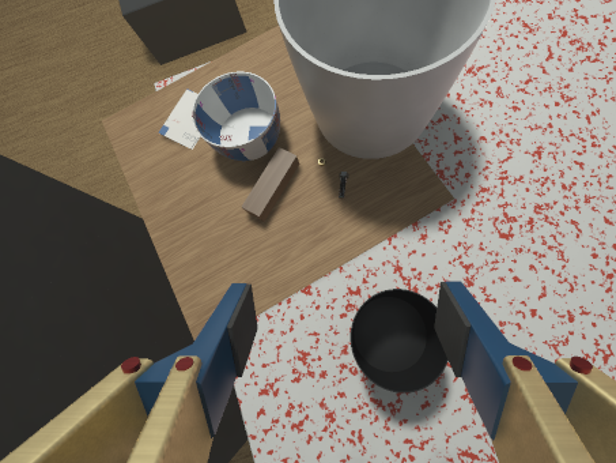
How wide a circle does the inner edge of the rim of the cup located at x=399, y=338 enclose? ~0.091 m
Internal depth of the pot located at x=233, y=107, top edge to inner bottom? ~0.059 m
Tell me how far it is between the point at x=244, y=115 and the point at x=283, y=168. ~0.123 m
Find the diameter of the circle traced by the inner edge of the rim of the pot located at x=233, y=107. ~0.110 m
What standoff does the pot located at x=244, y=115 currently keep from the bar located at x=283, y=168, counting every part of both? ~0.011 m
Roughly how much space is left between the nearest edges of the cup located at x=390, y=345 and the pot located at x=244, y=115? ~0.239 m
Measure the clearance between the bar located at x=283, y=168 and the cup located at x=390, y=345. ~0.173 m
